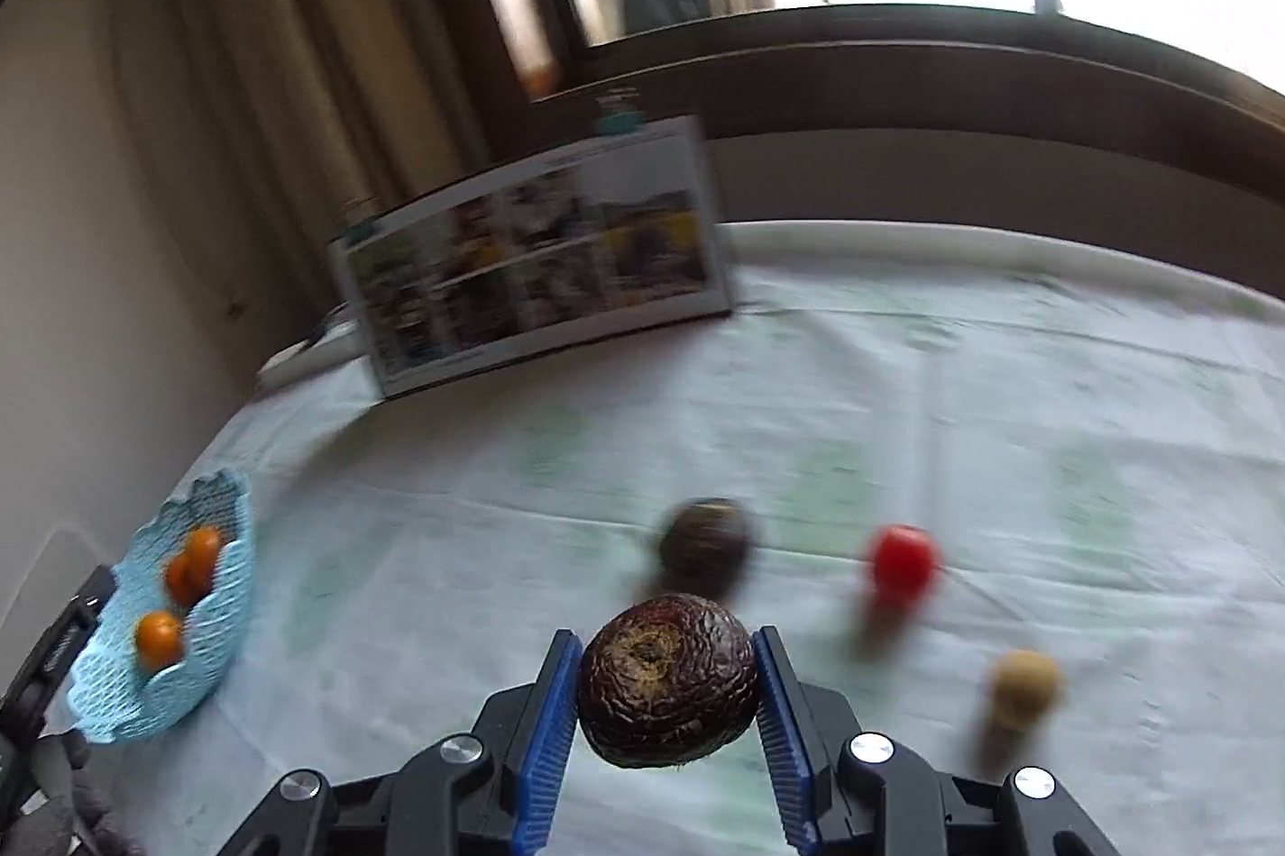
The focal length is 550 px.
(1) Does the tomato at 904,552 fail to be nearer the lens than the wrinkled dark fruit at 668,690?
[1] yes
[2] no
Solution: 1
(2) Using top-left origin pixel coordinates, which of the wrinkled dark fruit at 668,690 or the tomato at 904,552 has the maximum vertical coordinate?
[1] the tomato
[2] the wrinkled dark fruit
Solution: 2
(3) When pixel columns are numbered from the left, which object has the smaller column index, the wrinkled dark fruit at 668,690 or the tomato at 904,552?
[1] the tomato
[2] the wrinkled dark fruit
Solution: 2
(4) Is the claim 'the wrinkled dark fruit at 668,690 is nearer the camera than the tomato at 904,552' false?
[1] no
[2] yes
Solution: 1
